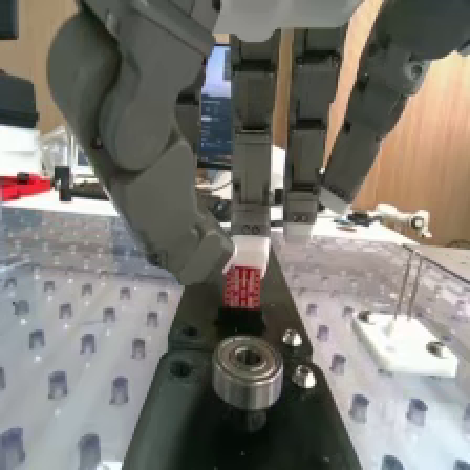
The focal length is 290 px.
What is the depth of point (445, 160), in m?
2.65
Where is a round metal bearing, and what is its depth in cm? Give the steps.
Location: (248, 372)
Endpoints: (212, 374), (282, 374)
Span in the image = 282 - 212 = 70 px
Real span: about 2.2 cm
Depth = focal length * real span / span in the image = 290 * 2.2 / 70 = 9.1 cm
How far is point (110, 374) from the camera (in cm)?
12.3
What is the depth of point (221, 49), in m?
0.97
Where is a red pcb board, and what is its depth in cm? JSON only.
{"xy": [242, 288], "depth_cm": 15.5}
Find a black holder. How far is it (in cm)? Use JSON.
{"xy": [238, 324], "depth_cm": 14.9}
